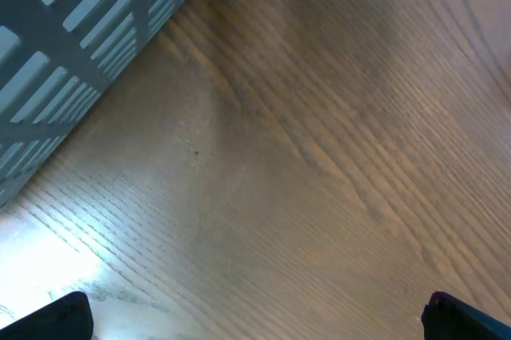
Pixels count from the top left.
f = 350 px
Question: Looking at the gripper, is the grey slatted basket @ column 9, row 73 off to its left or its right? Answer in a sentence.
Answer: Compared with the jaws, the grey slatted basket @ column 9, row 73 is off to the left.

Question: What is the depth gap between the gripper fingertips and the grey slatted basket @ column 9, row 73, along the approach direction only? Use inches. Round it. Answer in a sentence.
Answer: In the pointing direction, the distance still to close between the jaws and the grey slatted basket @ column 9, row 73 is 2 inches.

